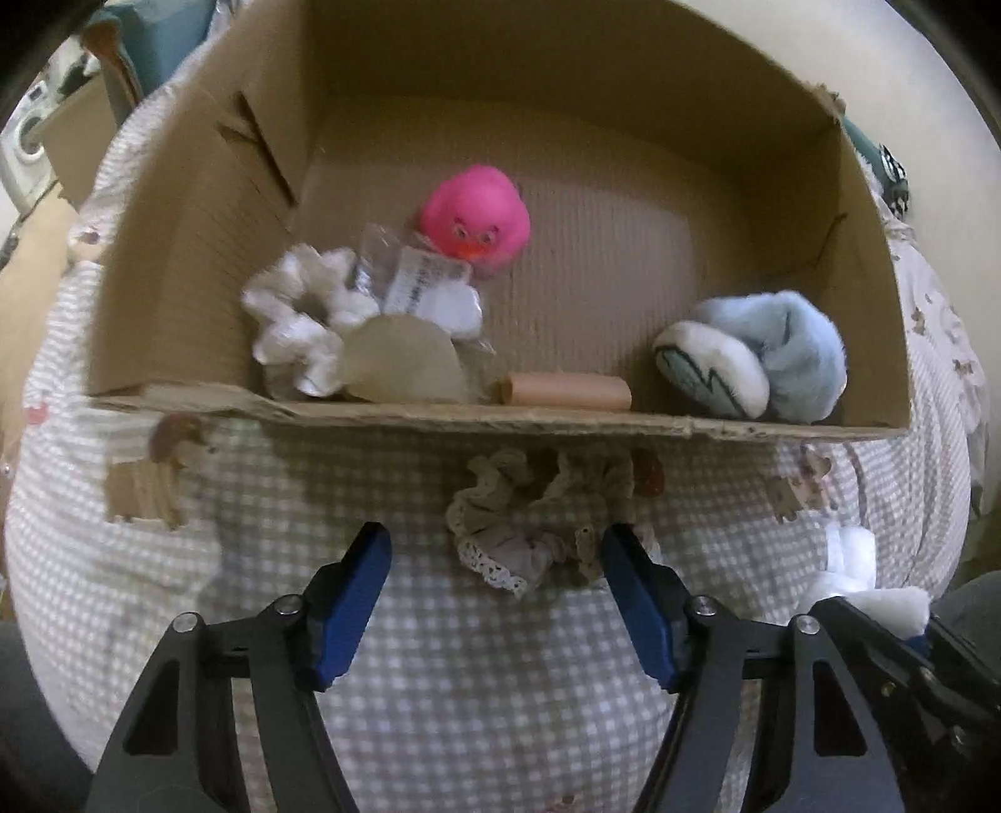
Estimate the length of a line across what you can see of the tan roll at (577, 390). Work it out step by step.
True span ≈ 5.3 cm
Edges: (500, 386), (630, 393)
Apparent span = √((630 − 500)² + (393 − 386)²) = 130 px
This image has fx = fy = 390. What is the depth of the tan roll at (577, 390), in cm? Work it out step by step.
Depth = focal length × true span ÷ apparent span = 390 × 5.3 ÷ 130 = 15.9 cm
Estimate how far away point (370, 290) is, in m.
0.144
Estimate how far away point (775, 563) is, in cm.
14.0
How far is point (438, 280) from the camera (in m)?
0.141
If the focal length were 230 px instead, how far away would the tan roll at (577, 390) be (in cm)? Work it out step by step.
Depth = focal length × true span ÷ apparent span = 230 × 5.3 ÷ 130 = 9.4 cm
